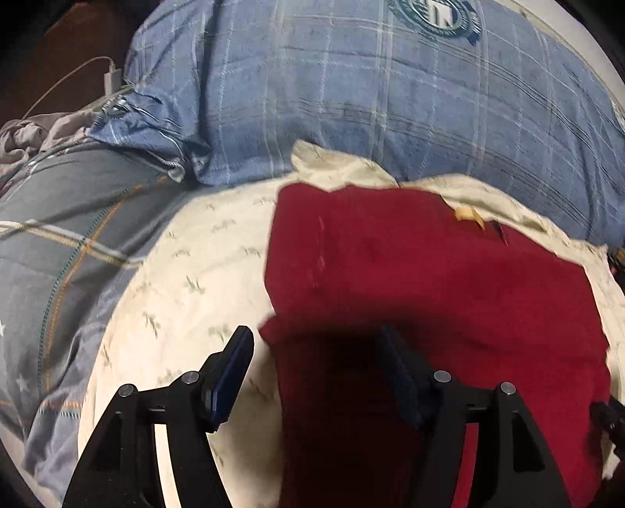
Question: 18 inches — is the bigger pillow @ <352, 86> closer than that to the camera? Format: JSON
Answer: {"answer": true}

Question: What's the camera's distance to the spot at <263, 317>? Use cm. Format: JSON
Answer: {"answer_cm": 14.5}

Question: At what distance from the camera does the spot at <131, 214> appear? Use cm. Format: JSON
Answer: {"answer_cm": 20.9}

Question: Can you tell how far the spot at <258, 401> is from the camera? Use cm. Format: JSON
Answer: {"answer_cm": 10.9}

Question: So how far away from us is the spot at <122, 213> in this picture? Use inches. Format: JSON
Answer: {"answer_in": 7.8}

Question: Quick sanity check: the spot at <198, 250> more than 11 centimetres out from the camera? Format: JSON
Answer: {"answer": true}

